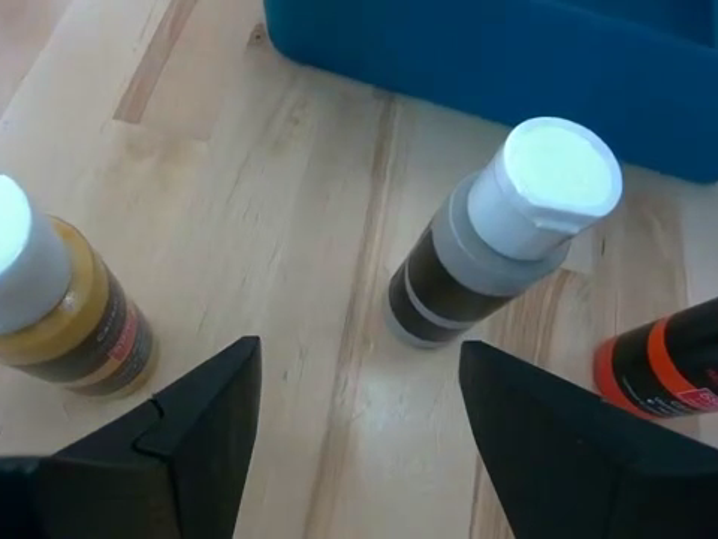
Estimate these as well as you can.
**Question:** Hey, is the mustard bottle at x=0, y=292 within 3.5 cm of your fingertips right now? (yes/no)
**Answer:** No.

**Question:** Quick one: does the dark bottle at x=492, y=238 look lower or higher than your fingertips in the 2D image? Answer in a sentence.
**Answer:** The dark bottle at x=492, y=238 is higher in the 2D image.

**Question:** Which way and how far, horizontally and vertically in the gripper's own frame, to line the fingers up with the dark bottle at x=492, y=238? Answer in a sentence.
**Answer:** The sideways and vertical offset from the gripper's axis to the dark bottle at x=492, y=238 is 3.1 cm right and 2.5 cm up.

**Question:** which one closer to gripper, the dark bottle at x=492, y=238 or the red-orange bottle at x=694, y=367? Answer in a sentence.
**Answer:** The dark bottle is the closer one.

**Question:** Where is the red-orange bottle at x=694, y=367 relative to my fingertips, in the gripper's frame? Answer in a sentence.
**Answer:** Move 10.6 cm right, 2.2 cm down and 3.3 cm forward.

